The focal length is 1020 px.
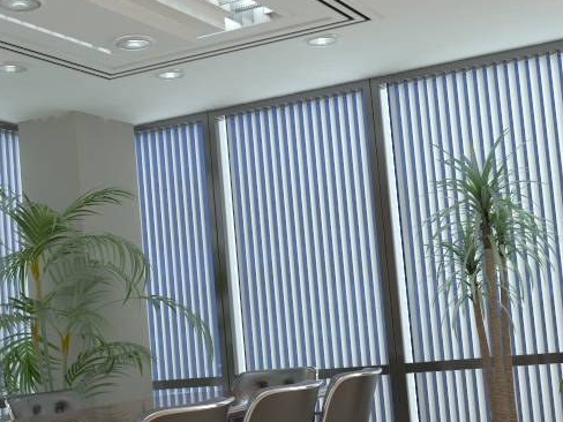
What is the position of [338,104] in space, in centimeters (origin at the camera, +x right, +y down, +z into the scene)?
(47, -87, 833)

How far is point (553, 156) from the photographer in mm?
7454

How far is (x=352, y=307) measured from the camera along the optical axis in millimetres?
8185

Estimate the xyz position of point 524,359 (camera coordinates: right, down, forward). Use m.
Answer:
(1.78, 1.09, 7.37)

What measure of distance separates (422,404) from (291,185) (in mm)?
2116

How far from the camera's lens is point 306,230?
838 centimetres

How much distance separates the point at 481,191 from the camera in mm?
6628

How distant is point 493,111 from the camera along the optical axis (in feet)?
25.3

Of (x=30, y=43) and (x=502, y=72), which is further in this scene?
(x=502, y=72)

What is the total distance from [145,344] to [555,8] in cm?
442

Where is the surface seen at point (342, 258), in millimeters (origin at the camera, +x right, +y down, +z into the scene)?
(495, 391, 8257)

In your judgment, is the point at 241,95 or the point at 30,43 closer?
the point at 30,43

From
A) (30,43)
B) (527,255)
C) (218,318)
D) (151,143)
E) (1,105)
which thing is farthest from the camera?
(151,143)

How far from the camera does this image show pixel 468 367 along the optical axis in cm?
756

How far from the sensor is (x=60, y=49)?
6.66 metres

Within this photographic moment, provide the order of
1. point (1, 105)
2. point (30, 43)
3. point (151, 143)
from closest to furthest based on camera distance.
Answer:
point (30, 43) → point (1, 105) → point (151, 143)

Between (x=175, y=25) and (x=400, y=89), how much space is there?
263cm

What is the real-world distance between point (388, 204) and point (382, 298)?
0.76 metres

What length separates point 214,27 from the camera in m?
6.12

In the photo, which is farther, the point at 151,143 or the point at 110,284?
the point at 151,143

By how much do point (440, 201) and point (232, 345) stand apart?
213 cm

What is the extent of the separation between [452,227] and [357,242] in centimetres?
83

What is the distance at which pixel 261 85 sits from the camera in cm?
805
